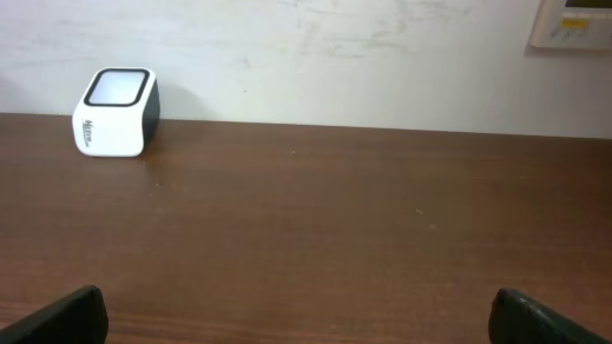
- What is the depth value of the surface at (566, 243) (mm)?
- ~397 mm
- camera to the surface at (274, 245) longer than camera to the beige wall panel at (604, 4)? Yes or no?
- no
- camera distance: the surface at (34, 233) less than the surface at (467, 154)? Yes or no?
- yes
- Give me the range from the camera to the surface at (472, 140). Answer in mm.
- ~613 mm
